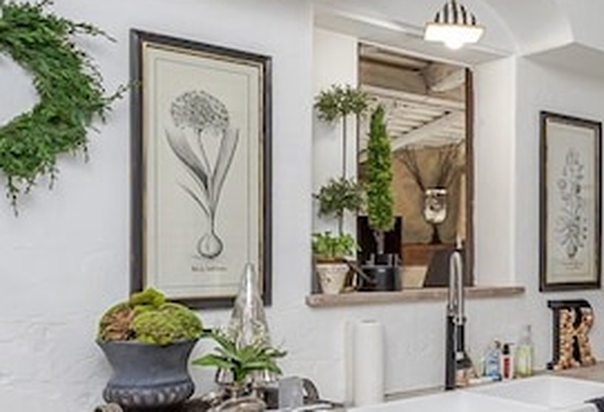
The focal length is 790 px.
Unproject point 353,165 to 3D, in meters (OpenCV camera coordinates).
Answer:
(0.20, -0.15, 3.02)

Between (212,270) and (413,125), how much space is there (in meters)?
1.41

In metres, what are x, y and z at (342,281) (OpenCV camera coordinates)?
(0.14, 0.26, 2.68)

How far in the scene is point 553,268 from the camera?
10.6ft

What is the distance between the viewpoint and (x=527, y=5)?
118 inches

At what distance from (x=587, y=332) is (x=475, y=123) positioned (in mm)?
1022

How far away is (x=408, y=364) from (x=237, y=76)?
112 cm

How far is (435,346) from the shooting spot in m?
2.83

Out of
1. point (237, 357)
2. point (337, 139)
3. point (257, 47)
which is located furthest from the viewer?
point (337, 139)

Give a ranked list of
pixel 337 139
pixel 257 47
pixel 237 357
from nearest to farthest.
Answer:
1. pixel 237 357
2. pixel 257 47
3. pixel 337 139

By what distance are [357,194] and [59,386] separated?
46.9 inches

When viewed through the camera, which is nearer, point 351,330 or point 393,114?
point 351,330

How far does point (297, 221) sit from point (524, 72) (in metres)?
1.28

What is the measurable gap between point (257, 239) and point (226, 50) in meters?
0.55

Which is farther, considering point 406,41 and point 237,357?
point 406,41

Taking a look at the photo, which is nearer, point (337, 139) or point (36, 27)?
point (36, 27)

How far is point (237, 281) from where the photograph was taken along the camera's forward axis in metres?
2.41

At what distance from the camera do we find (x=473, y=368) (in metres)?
2.89

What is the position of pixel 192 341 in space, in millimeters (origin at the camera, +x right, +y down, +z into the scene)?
(-262, 340, 2018)

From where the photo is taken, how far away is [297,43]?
2.59m

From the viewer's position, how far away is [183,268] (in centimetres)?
232

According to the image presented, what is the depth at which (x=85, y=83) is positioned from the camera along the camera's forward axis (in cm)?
219

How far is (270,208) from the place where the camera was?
2.48 metres
